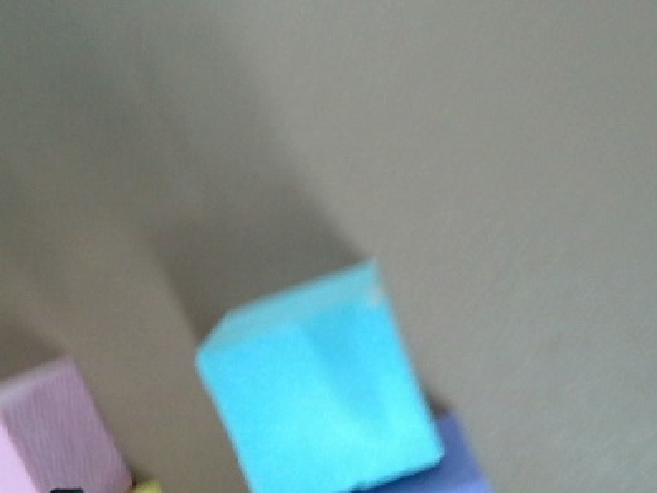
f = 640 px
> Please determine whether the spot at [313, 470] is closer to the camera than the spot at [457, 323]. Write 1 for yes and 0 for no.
1
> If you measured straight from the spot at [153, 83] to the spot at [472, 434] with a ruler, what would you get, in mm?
184 mm
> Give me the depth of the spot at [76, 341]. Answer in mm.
253 mm
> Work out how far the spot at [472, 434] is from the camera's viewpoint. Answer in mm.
255 mm
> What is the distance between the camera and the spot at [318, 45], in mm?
240 mm
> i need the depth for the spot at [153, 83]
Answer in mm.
242 mm
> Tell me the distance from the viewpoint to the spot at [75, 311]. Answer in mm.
252 mm
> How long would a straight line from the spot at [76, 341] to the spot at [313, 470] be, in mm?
119 mm
